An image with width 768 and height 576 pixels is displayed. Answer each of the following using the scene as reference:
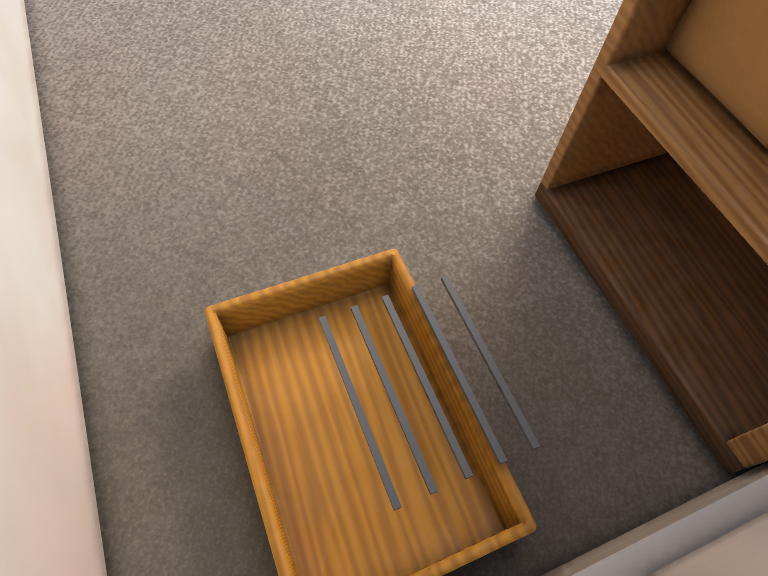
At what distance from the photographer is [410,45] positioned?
156.0 cm

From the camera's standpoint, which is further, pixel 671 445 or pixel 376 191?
pixel 376 191

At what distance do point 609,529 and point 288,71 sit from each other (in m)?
1.320

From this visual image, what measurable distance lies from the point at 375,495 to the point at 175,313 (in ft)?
1.755

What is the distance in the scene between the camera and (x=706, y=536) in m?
0.761

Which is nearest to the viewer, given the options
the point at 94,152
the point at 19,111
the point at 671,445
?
the point at 671,445

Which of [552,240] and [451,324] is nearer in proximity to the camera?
[451,324]

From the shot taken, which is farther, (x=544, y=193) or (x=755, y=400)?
(x=544, y=193)

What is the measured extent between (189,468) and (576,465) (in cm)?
69.2

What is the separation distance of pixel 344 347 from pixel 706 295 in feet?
2.491

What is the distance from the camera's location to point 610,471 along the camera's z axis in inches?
38.49

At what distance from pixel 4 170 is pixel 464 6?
1.340 metres

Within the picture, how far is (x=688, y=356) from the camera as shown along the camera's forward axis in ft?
3.437

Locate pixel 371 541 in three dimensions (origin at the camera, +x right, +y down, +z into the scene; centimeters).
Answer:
(-2.1, 41.7, 88.4)

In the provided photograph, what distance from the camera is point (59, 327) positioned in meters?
0.998

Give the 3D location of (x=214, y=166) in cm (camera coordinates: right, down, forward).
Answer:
(-40.6, -29.1, 128.9)

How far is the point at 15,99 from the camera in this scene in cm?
118.3

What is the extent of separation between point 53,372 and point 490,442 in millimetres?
733

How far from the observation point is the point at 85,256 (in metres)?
1.144

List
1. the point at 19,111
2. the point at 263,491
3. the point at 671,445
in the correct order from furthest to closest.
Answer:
the point at 19,111 > the point at 671,445 > the point at 263,491

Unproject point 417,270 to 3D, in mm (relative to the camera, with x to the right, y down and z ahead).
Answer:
(73, -38, 1172)

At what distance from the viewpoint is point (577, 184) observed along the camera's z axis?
125.7 cm

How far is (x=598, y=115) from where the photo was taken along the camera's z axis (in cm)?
107.1
